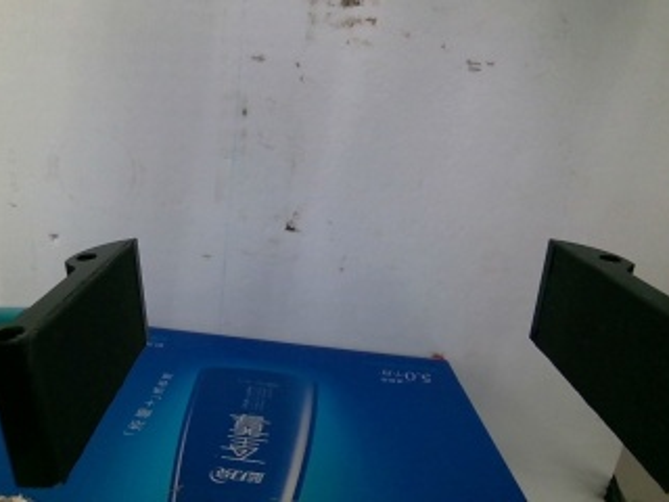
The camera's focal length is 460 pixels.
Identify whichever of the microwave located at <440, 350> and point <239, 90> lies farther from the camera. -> not in view
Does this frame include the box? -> yes
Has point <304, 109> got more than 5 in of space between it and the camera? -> yes
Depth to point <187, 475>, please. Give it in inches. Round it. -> 7
